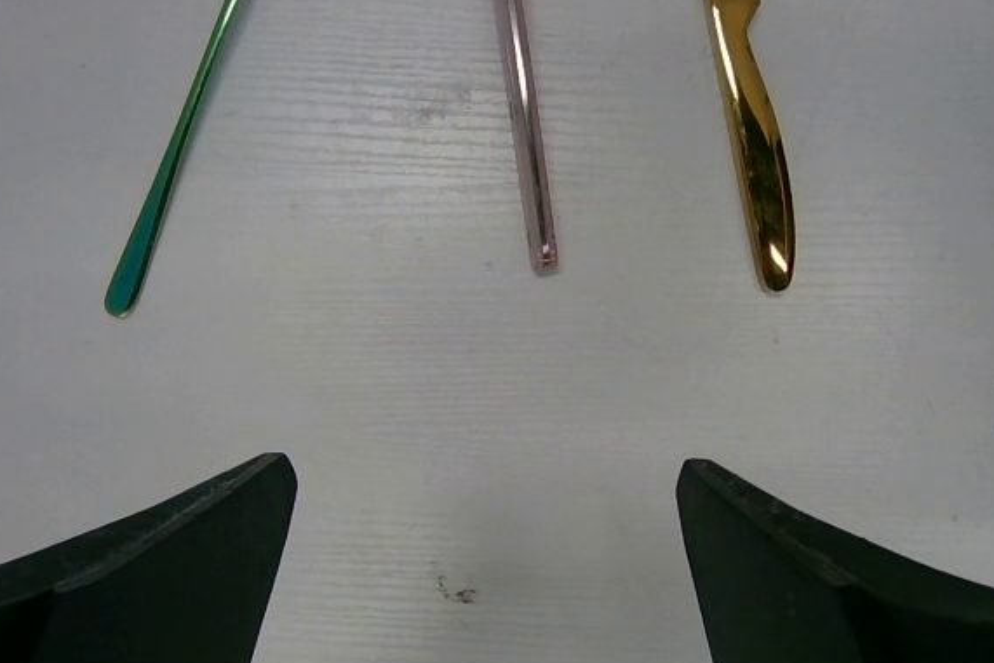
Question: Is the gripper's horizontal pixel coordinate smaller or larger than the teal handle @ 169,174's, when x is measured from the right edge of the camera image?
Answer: smaller

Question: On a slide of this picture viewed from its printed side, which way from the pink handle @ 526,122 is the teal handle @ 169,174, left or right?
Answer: left

